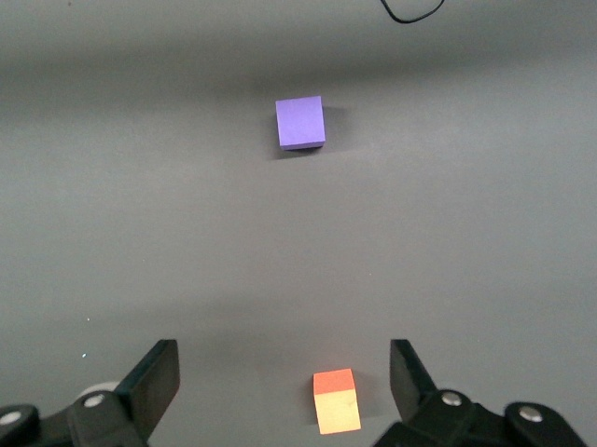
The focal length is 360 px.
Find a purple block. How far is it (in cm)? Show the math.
Location: (301, 130)
Opposite edges: (298, 99), (303, 148)
Apparent size = sqrt((303 - 298)^2 + (148 - 99)^2) = 49 px
True size ≈ 6.6 cm
Distance = focal length * true size / apparent size = 360 * 6.6 / 49 = 48.5 cm
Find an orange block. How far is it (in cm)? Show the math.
Location: (334, 390)
Opposite edges: (315, 404), (356, 398)
Apparent size = sqrt((356 - 315)^2 + (404 - 398)^2) = 41 px
True size ≈ 6.2 cm
Distance = focal length * true size / apparent size = 360 * 6.2 / 41 = 54.4 cm
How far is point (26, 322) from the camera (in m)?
0.582
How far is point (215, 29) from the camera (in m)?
0.532
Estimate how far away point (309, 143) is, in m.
0.502
